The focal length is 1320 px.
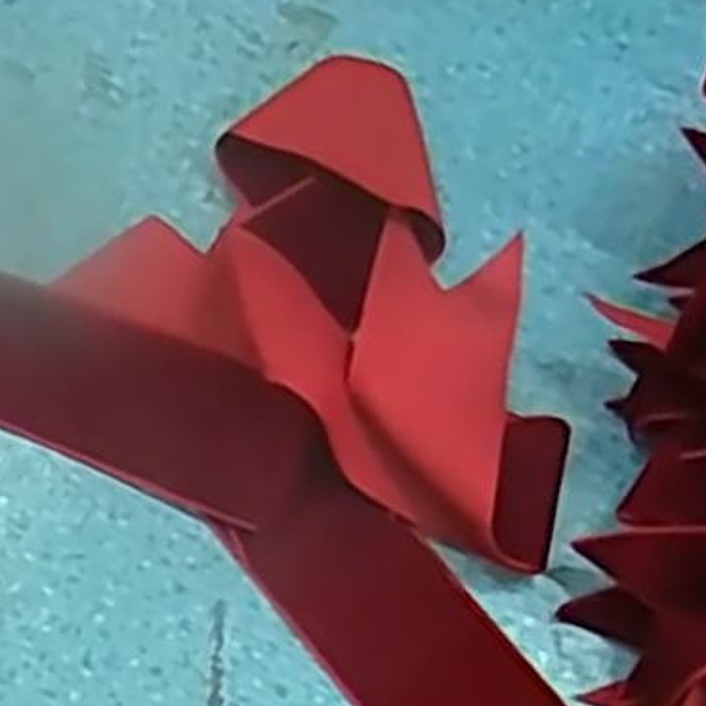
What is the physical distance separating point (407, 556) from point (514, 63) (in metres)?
0.152

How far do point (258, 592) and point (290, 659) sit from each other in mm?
18

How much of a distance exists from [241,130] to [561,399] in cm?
10.9

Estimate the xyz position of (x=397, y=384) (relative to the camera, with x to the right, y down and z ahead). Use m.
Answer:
(0.011, 0.008, 0.328)

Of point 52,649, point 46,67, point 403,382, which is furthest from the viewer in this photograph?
point 46,67

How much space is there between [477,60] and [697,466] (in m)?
0.140

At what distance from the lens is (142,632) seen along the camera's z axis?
30.1 centimetres

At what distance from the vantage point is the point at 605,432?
33.6cm

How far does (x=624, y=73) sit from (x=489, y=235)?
0.221ft

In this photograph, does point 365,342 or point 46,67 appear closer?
point 365,342

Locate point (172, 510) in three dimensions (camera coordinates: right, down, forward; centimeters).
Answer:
(-4.4, 3.8, 31.8)

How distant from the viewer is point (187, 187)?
36.3 centimetres

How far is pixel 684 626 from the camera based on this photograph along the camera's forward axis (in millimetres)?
295

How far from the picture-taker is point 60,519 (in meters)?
0.314

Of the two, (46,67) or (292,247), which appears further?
(46,67)

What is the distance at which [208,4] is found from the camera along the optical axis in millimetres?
393

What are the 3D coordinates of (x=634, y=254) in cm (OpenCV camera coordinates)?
(7.3, -2.4, 36.2)

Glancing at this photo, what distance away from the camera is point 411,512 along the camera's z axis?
31.4 centimetres

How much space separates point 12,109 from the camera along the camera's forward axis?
0.373m

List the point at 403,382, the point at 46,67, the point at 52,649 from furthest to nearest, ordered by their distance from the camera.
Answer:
the point at 46,67 > the point at 403,382 > the point at 52,649

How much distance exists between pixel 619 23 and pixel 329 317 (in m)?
0.131

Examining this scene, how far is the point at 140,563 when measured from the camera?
0.310 m
